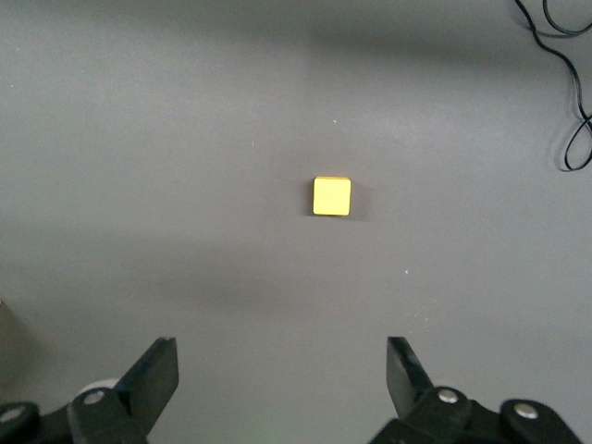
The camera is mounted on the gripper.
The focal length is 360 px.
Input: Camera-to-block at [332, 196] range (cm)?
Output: Estimated at 50cm.
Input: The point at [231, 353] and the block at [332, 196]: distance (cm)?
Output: Around 33cm, point to point.
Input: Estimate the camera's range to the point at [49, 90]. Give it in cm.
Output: Looks like 56cm.
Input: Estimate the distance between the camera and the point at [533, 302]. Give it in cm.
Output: It's about 56cm away.
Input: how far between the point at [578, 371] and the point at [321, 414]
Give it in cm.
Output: It comes to 42cm.
